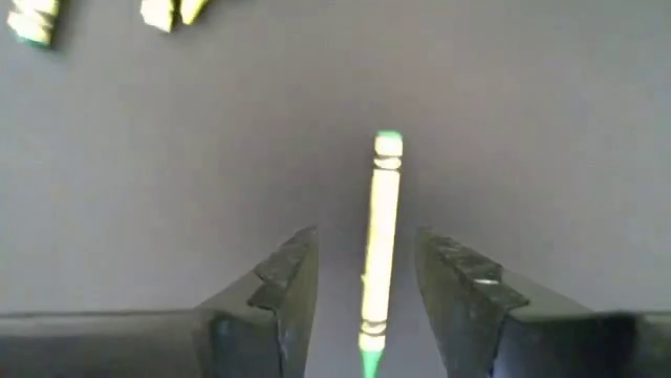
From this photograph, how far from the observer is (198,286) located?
0.135m

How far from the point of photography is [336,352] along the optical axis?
0.441 feet

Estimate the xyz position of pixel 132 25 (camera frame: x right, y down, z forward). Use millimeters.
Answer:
(-76, -60, 127)

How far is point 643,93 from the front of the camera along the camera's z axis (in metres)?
0.119

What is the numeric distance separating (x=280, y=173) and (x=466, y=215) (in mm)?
71

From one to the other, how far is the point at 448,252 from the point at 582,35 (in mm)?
97

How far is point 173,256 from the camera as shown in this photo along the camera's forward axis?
13.5cm

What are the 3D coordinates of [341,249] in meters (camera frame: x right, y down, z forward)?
(0.003, 0.024, 0.130)

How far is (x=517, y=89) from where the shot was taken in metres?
0.121

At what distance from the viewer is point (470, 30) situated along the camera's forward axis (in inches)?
4.74

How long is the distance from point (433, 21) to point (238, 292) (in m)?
0.110

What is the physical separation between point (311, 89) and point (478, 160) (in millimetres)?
66

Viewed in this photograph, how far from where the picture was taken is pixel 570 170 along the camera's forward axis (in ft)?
0.404

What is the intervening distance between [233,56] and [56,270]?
0.372ft

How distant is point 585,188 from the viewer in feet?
0.405

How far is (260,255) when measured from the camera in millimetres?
133

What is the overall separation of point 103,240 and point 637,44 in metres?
0.212

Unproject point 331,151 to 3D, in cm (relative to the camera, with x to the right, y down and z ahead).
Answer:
(-0.1, -1.3, 12.7)
